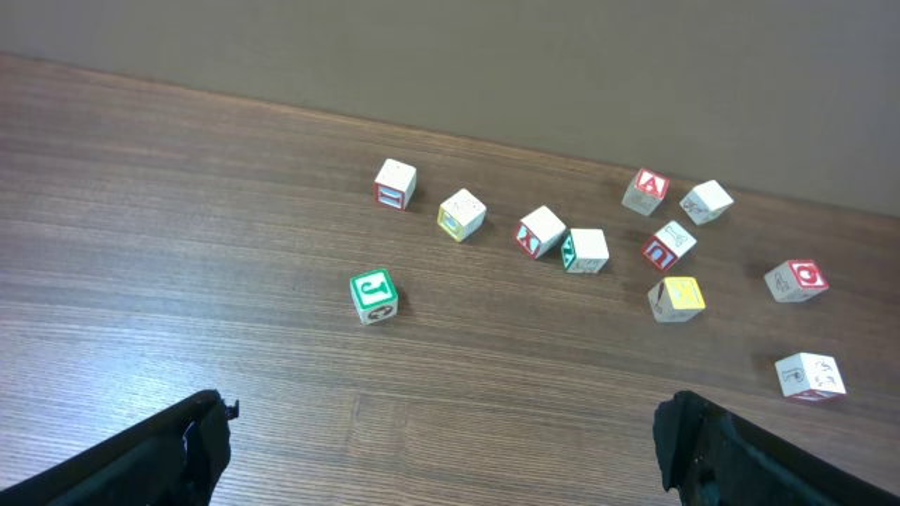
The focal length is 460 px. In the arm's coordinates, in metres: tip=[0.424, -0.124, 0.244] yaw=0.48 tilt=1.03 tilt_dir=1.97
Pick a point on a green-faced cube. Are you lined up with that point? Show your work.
Green-faced cube: at (373, 293)
Spot straight below the gripper: (400, 502)
Error right in the image: about -0.030 m
Error up in the image: about 0.141 m
Image right, in the arm's axes = (cos(yaw), sin(yaw)) = (cos(0.48), sin(0.48)) = (0.887, 0.462)
Image up, in the arm's axes = (-sin(yaw), cos(yaw)) = (-0.462, 0.887)
Move = error right * image right + error up * image up = -0.030 * (0.887, 0.462) + 0.141 * (-0.462, 0.887) = (-0.092, 0.111) m
Goal = tip + move = (0.424, -0.124) + (-0.092, 0.111) = (0.332, -0.013) m
Distance to move = sqrt((-0.092)^2 + 0.111^2) = 0.144 m
Lined up (within 0.02 m)? 0.144 >= 0.02, so no
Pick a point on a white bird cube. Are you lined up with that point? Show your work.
White bird cube: at (810, 380)
Spot straight below the gripper: (400, 502)
Error right in the image: about 0.317 m
Error up in the image: about 0.087 m
Image right, in the arm's axes = (cos(yaw), sin(yaw)) = (cos(0.48), sin(0.48)) = (0.887, 0.462)
Image up, in the arm's axes = (-sin(yaw), cos(yaw)) = (-0.462, 0.887)
Move = error right * image right + error up * image up = 0.317 * (0.887, 0.462) + 0.087 * (-0.462, 0.887) = (0.241, 0.224) m
Goal = tip + move = (0.424, -0.124) + (0.241, 0.224) = (0.665, 0.100) m
Distance to move = sqrt(0.241^2 + 0.224^2) = 0.329 m
Lined up (within 0.02 m)? 0.329 >= 0.02, so no
